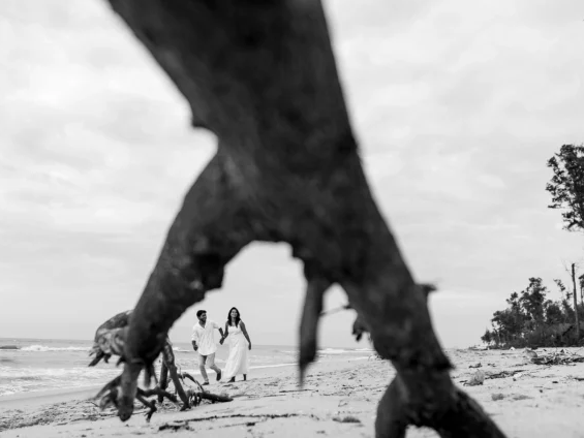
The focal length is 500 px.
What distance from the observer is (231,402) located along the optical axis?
19.8 ft

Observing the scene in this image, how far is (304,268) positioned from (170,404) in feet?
14.5

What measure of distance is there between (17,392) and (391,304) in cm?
1143

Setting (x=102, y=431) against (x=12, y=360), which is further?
(x=12, y=360)

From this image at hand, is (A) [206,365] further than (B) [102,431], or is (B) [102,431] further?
(A) [206,365]

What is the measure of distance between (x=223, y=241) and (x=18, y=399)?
933 cm

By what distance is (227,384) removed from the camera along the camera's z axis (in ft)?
34.7

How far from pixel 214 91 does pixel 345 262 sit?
82 cm

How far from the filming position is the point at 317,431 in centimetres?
331

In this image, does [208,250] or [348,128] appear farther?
[208,250]

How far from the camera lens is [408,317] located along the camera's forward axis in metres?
2.01

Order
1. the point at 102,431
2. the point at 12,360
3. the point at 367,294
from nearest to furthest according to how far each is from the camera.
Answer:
the point at 367,294 < the point at 102,431 < the point at 12,360

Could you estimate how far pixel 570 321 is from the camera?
44.5 metres

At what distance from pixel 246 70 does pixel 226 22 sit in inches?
5.6

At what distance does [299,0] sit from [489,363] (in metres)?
11.8

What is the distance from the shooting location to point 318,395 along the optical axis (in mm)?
6123

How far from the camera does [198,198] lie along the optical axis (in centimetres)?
218

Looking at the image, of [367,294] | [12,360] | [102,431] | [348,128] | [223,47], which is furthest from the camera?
[12,360]

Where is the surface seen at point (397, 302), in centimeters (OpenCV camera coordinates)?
(38, 31, 195)

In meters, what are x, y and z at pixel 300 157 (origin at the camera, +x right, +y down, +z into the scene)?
(0.02, -0.18, 1.44)

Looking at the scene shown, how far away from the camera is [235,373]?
11.9 meters

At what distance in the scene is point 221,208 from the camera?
2074 millimetres

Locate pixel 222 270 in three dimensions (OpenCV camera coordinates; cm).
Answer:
(-34, 24, 239)
